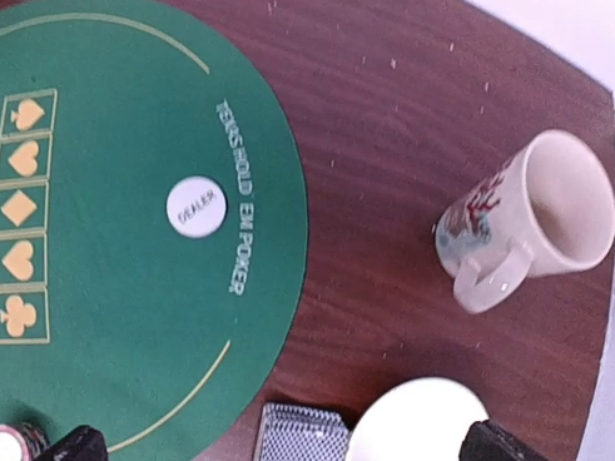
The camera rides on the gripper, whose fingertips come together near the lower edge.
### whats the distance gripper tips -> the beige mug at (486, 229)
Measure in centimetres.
around 23.0 cm

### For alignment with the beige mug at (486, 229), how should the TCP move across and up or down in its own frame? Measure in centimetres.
14.0 cm right, 2.0 cm down

